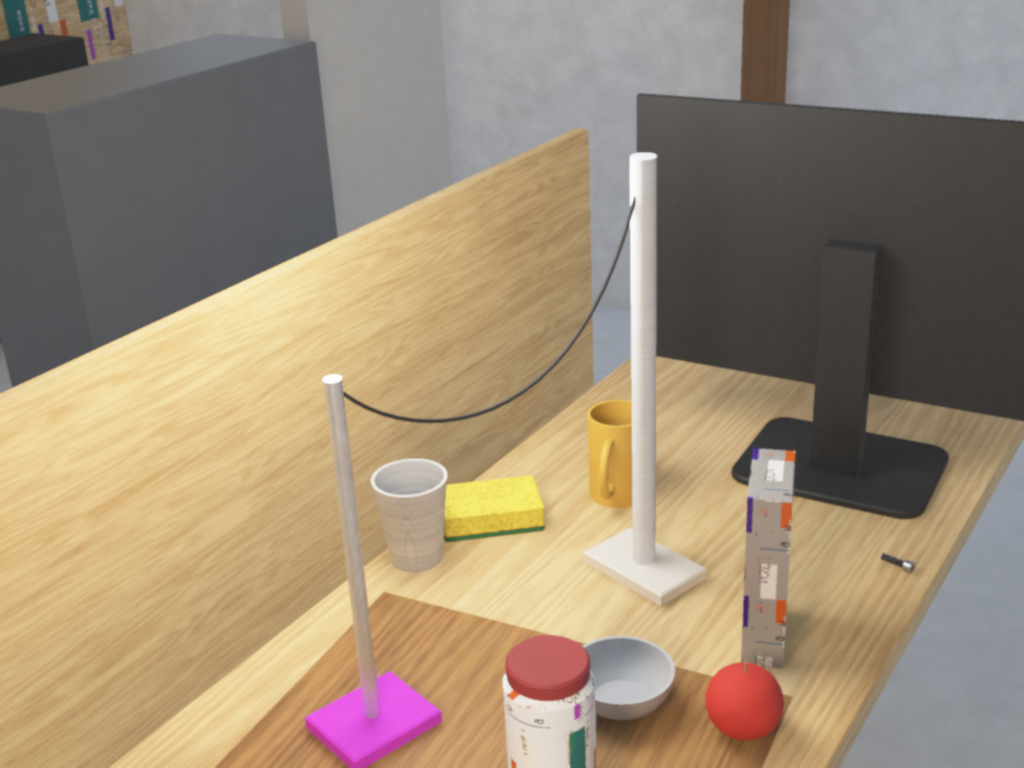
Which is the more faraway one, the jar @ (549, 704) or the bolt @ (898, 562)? The bolt
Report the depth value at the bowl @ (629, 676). About 1.13 meters
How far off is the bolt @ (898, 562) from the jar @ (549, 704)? About 0.52 meters
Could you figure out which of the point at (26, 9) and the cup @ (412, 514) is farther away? The point at (26, 9)
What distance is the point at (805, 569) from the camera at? About 1.28 meters
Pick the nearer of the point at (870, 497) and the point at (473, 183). The point at (870, 497)
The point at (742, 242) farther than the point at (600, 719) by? About 0.31 meters
